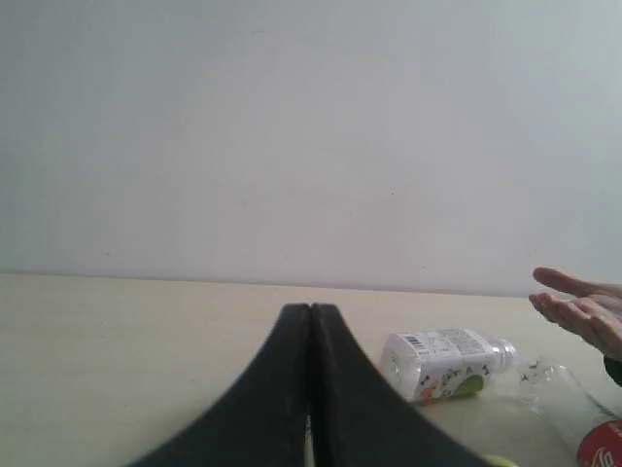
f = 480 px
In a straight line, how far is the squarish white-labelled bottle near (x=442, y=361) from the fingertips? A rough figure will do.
Approx. 43 cm.
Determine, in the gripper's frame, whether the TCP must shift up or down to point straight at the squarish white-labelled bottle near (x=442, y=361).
Down.
